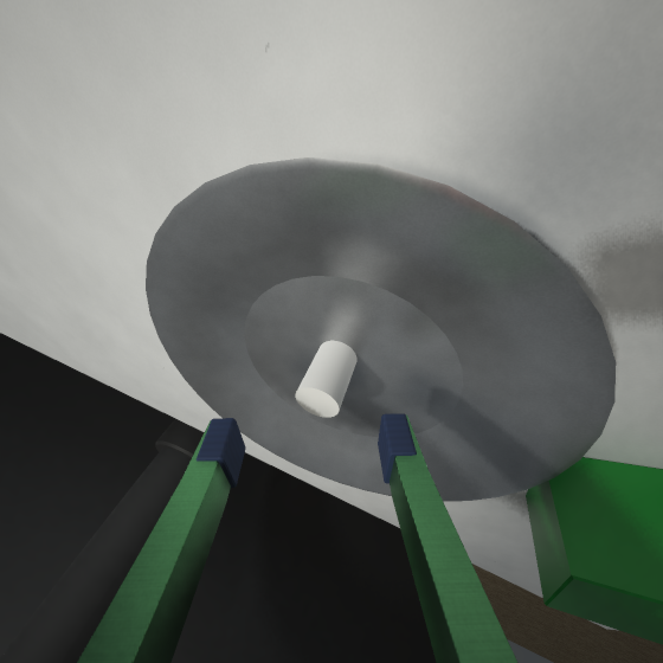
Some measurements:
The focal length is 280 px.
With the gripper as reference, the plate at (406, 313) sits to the right.
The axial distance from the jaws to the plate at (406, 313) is 35mm.
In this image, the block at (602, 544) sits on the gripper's right.
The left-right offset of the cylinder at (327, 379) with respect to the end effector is 8mm right.
